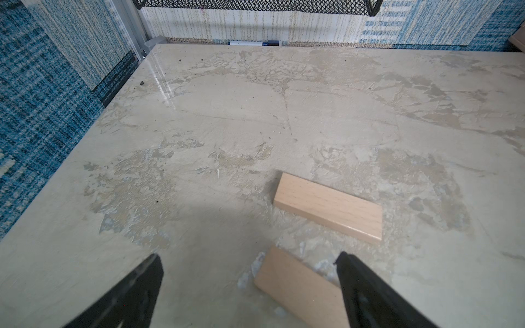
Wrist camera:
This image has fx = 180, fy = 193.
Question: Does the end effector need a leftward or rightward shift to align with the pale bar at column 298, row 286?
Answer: Right

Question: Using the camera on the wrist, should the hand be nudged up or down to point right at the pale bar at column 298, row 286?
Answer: Down

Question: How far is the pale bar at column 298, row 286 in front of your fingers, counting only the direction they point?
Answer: 0.7 inches

